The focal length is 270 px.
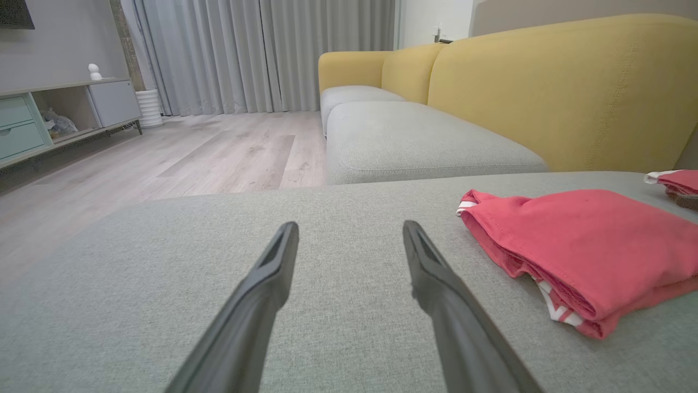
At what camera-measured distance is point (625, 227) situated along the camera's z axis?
0.744ft

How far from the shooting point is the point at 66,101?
72.46 inches

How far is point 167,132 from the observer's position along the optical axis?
2.478m

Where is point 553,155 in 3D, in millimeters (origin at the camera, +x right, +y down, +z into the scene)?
(560, -144, 714)

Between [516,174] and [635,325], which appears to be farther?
[516,174]

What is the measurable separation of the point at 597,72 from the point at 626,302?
679 mm

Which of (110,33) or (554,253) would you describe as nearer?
(554,253)

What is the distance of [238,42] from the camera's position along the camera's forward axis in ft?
10.038

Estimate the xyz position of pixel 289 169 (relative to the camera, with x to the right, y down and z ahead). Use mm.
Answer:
(-341, -223, 1543)

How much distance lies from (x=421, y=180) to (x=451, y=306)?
0.408 m

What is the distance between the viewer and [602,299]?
170 mm

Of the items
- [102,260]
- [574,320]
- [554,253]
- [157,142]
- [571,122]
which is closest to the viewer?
[574,320]

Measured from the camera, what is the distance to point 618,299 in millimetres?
171

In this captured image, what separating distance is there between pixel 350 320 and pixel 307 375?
4.7 centimetres

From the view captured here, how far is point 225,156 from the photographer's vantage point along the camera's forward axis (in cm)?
178.6

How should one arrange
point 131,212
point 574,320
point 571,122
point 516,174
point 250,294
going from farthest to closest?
point 571,122
point 516,174
point 131,212
point 574,320
point 250,294

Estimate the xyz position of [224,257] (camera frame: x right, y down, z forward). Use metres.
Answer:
(-0.123, 0.050, 0.263)

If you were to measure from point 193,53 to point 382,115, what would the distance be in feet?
10.450

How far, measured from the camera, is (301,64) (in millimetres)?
3234

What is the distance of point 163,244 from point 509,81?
1.053 meters

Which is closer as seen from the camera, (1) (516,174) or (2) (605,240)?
(2) (605,240)

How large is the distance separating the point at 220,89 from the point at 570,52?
354.9 centimetres

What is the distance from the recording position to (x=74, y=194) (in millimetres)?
1285
